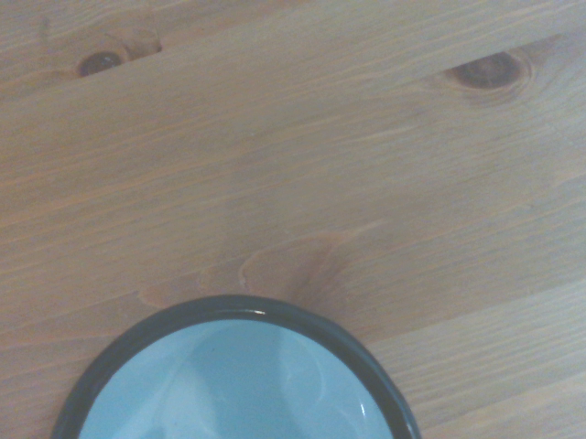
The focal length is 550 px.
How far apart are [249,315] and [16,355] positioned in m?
0.09

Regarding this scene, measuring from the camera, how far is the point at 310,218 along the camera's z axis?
217 mm

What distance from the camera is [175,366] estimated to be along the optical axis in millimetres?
205

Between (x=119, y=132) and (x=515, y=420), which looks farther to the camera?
(x=119, y=132)

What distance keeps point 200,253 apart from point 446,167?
0.10 m

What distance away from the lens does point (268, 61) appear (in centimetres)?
22.8

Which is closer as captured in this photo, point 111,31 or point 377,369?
point 377,369

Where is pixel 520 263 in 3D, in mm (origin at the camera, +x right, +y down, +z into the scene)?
(86, 14, 207)

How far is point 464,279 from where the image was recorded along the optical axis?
20.8cm

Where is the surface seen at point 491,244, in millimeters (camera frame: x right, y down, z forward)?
(75, 7, 209)

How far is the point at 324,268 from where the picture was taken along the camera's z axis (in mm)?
213

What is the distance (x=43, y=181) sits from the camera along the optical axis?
0.749 ft

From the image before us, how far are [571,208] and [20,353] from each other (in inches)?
8.57

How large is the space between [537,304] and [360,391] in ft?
0.24

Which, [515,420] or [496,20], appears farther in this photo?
[496,20]

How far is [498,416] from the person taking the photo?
200 millimetres

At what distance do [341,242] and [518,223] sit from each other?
0.07 meters

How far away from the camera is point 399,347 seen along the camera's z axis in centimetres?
20.6

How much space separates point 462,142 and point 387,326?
0.08 m

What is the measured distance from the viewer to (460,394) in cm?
20.2

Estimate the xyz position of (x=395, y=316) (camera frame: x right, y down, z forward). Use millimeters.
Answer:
(39, 34, 208)
